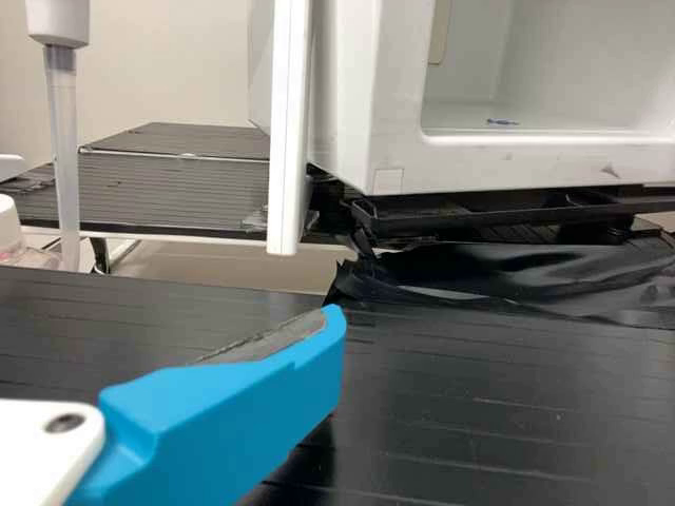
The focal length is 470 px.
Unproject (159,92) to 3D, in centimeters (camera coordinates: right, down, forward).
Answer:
(-39.7, -35.9, 107.1)

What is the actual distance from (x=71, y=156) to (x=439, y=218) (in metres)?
0.240

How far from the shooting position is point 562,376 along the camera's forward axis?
21.4cm

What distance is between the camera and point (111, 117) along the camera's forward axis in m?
1.103

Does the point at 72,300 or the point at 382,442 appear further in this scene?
the point at 72,300

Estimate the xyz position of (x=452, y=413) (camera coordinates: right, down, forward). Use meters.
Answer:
(0.045, 0.063, 0.187)

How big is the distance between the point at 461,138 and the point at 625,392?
17.9 centimetres

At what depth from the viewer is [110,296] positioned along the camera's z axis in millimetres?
251

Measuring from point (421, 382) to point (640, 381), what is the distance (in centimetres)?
10.1

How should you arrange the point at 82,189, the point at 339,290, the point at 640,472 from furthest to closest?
the point at 82,189, the point at 339,290, the point at 640,472

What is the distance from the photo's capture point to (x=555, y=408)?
19.4 cm

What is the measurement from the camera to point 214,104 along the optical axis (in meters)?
1.071

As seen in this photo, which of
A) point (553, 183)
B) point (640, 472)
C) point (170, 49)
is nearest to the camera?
point (640, 472)

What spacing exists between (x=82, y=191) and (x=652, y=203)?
0.502 m

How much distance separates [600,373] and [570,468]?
0.228 feet

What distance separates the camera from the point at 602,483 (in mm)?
159

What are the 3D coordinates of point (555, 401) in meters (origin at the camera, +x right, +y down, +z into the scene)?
(0.090, 0.062, 0.198)

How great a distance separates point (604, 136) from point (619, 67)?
118mm

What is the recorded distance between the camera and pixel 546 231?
16.19 inches

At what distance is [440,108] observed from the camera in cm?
55.7

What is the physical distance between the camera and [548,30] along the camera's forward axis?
515mm

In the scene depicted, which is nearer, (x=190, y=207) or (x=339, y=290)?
(x=339, y=290)

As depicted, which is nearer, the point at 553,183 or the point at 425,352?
the point at 425,352
